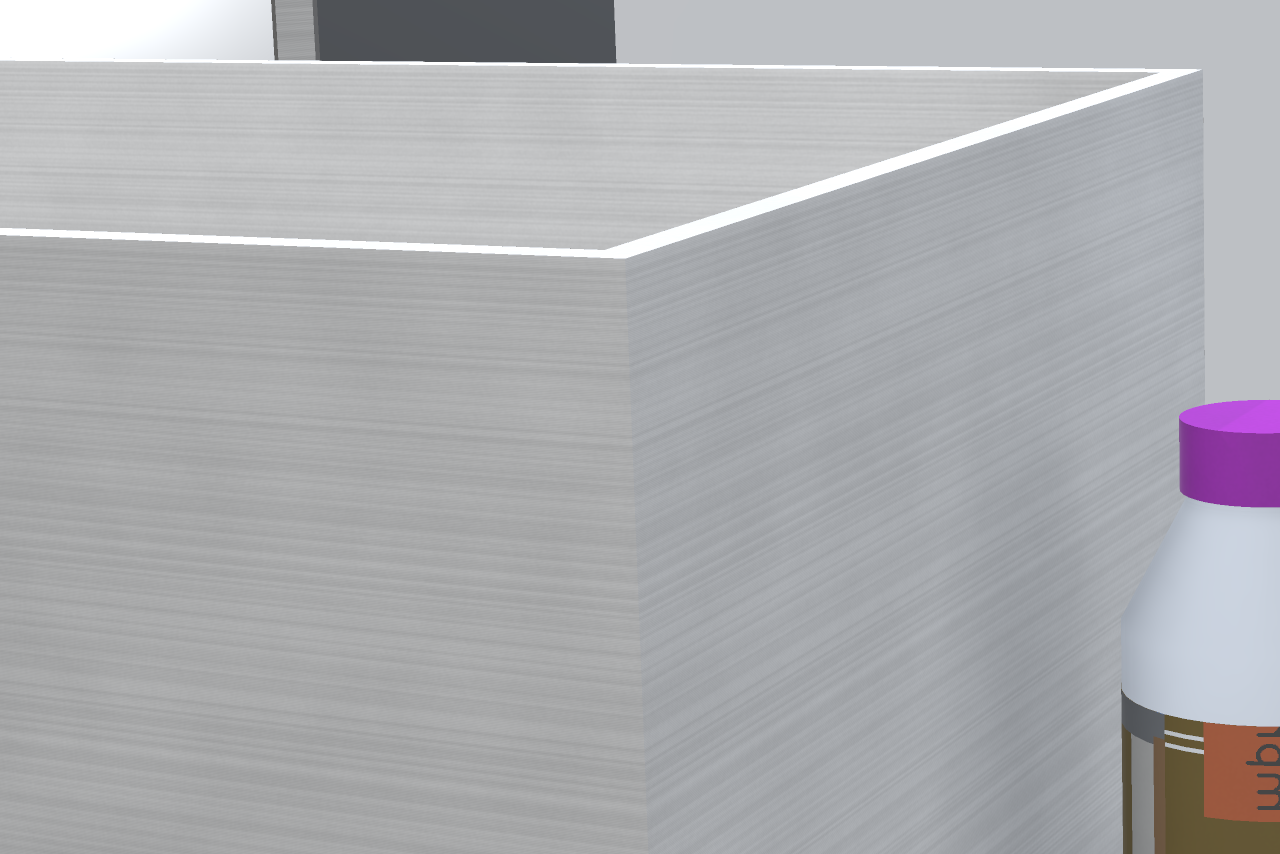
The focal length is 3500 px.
I want to know how far the spot at pixel x=578, y=57 is from the camera. (in m)
I'd estimate 2.117m.
Please tell me the depth of the spot at pixel x=844, y=351 as seen from the camera. (in m)
Somewhere near 0.562m.
How far are the spot at pixel x=1134, y=262 and the spot at pixel x=161, y=160 from each other, in m?
Just about 0.257m.
Pick the farther one: the spot at pixel x=676, y=81 or the spot at pixel x=482, y=445.
Looks like the spot at pixel x=676, y=81.
